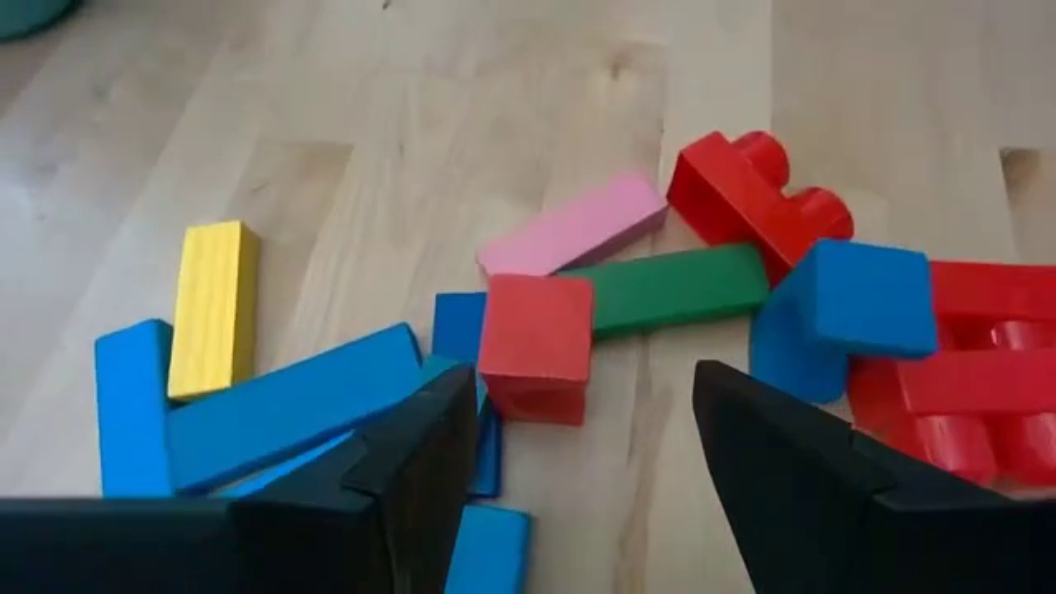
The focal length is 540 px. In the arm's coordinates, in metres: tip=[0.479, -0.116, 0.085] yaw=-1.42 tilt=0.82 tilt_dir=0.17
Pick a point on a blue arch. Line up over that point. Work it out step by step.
Blue arch: pixel (845, 314)
Going straight down, the gripper lands at: (568, 468)
Gap right in the picture ≈ 0.071 m
Gap up in the picture ≈ 0.028 m
Picture right, in the arm's axes = (cos(yaw), sin(yaw)) = (cos(-1.42), sin(-1.42)) = (0.150, -0.989)
Picture up, in the arm's axes = (-sin(yaw), cos(yaw)) = (0.989, 0.150)
Move = gap right × picture right + gap up × picture up = 0.071 × (0.150, -0.989) + 0.028 × (0.989, 0.150) = (0.038, -0.066) m
New position = tip + move = (0.479, -0.116) + (0.038, -0.066) = (0.517, -0.182) m
Length of the move = √(0.038² + (-0.066)²) = 0.076 m
Lined up already (within 0.02 m)? 0.076 ≥ 0.02, so no
